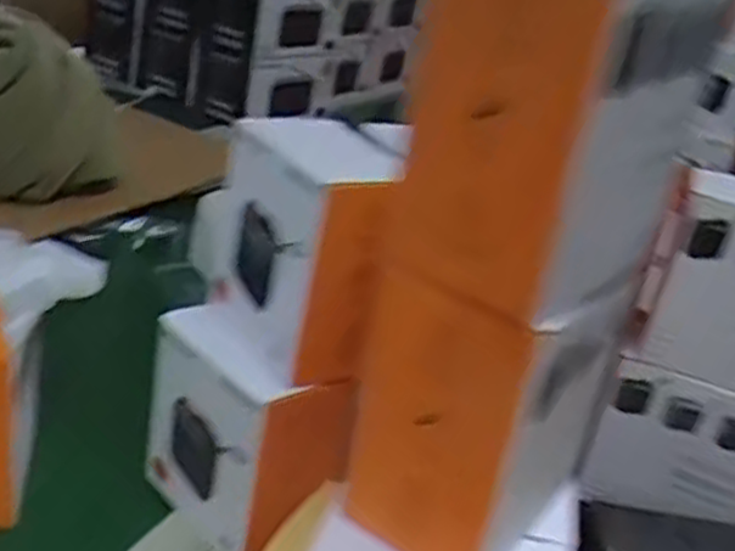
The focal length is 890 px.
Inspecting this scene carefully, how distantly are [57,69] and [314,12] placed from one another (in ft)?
1.63

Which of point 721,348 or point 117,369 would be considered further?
point 117,369

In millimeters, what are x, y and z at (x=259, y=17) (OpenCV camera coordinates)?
(-142, -339, 1164)

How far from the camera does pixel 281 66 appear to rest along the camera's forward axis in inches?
48.53

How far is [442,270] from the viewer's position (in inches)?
11.68

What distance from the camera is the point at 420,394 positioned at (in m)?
0.32

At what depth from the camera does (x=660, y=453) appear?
57.4cm

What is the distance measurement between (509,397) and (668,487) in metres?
0.33

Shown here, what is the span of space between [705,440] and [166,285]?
0.48 m

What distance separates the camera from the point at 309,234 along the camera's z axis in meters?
0.42

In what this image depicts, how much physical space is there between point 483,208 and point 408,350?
61 mm

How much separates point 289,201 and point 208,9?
33.12 inches

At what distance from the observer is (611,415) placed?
0.58 meters

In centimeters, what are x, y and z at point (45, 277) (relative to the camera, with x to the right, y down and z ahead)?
(-16.5, 0.1, 44.9)

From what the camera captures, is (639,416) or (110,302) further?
(110,302)

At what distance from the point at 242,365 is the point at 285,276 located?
5.4cm

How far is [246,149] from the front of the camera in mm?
467

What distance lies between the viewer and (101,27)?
131.2 cm

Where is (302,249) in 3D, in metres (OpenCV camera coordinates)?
(-0.031, -0.012, 0.427)

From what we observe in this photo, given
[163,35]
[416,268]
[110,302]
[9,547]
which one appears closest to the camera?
[416,268]

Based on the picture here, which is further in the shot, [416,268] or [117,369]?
[117,369]

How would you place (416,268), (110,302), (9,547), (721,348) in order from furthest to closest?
(110,302)
(9,547)
(721,348)
(416,268)

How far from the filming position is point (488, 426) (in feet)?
1.02
